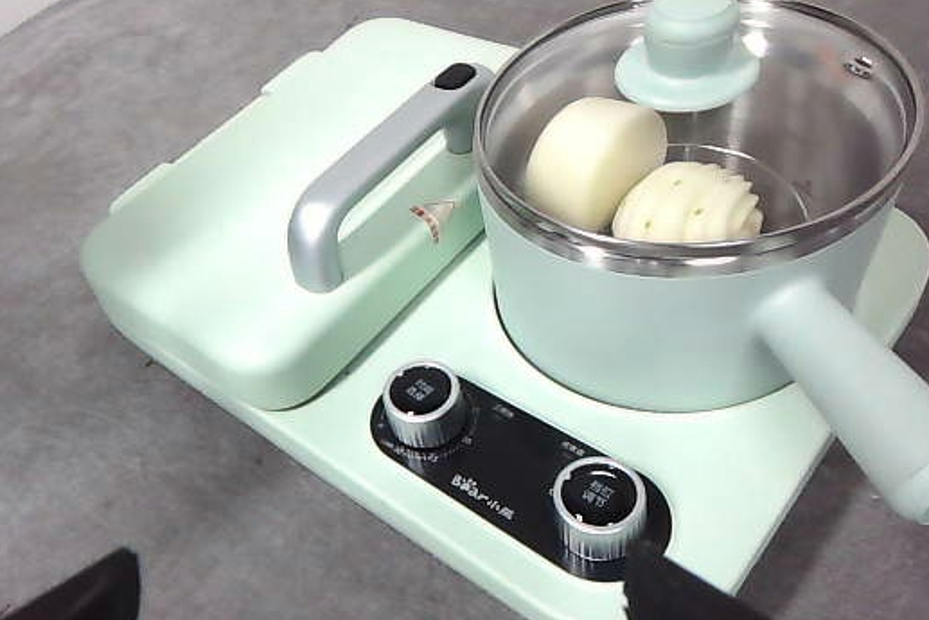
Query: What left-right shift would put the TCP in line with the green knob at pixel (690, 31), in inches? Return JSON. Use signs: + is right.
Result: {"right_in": 4.0}
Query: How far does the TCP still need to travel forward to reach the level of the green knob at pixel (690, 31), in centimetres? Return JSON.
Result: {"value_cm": 19.0}
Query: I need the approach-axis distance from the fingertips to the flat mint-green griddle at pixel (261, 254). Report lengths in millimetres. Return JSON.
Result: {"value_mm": 278}
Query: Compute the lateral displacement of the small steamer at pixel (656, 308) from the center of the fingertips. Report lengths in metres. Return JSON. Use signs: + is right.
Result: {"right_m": 0.095}
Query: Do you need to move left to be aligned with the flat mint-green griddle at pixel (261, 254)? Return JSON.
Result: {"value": true}
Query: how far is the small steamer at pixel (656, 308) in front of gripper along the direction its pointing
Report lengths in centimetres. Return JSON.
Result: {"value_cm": 16.8}
